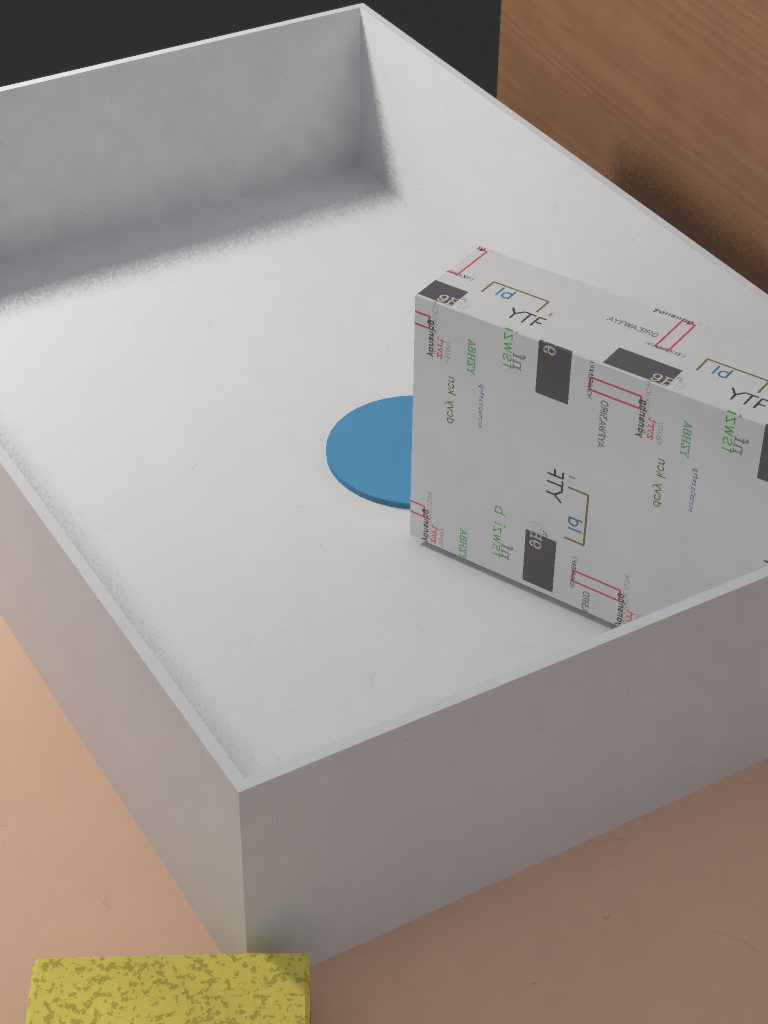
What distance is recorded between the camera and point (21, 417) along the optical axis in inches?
44.29

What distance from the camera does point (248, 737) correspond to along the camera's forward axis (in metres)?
0.922

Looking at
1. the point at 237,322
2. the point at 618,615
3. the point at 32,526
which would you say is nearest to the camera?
the point at 32,526

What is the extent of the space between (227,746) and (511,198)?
1.450 feet

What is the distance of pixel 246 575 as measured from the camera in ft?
3.332

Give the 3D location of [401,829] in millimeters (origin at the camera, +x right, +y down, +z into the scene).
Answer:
(7, 130, 800)

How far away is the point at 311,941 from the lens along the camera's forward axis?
0.810m

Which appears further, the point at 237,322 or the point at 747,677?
the point at 237,322

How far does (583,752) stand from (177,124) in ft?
1.976

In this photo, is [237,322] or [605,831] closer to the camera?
[605,831]

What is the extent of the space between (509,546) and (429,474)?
0.181ft

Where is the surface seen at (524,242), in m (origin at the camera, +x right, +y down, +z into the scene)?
(0.087, -0.166, 1.204)

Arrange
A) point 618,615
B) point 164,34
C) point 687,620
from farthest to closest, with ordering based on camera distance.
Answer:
1. point 164,34
2. point 618,615
3. point 687,620

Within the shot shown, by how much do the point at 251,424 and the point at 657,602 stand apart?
28.4cm

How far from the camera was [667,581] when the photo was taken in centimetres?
94.4

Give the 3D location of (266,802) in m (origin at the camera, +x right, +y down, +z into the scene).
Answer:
(-0.045, 0.111, 0.746)

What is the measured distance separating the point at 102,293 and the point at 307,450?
21.3 centimetres

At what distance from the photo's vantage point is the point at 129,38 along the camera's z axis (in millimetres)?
3130

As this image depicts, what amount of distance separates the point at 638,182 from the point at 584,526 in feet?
1.675

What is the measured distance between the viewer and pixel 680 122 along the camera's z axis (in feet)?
4.350

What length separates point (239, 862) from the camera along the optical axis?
29.97 inches

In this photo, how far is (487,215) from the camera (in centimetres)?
123.3
